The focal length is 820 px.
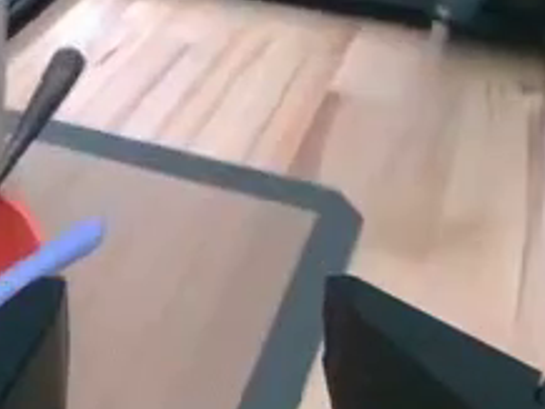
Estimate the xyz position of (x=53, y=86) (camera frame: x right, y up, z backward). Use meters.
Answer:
(-0.103, 0.055, -0.369)

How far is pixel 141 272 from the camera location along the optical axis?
43.1cm

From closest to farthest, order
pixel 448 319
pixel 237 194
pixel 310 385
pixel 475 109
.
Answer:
1. pixel 310 385
2. pixel 448 319
3. pixel 237 194
4. pixel 475 109

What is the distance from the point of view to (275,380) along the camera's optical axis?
0.387m

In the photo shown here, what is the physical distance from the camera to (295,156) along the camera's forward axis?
1.717 feet

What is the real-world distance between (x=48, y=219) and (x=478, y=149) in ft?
0.899

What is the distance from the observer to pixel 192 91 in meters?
0.572

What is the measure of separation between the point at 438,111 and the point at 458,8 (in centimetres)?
11.3

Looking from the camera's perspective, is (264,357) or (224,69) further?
(224,69)

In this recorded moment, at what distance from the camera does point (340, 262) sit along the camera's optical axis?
0.453 meters

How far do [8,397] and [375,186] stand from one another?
0.444 meters

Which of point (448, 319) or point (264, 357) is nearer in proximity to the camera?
point (264, 357)

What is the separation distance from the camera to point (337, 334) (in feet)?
0.338

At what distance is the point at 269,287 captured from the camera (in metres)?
0.433

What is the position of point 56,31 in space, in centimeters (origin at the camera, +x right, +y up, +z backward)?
(-17.2, 13.8, -62.7)

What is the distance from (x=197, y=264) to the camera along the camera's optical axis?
0.441 m

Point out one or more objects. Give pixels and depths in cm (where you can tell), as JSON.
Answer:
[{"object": "dark-handled spoon", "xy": [43, 101], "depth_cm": 36.8}, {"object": "blue-handled utensil", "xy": [1, 294]}]

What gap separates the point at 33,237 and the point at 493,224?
0.269m
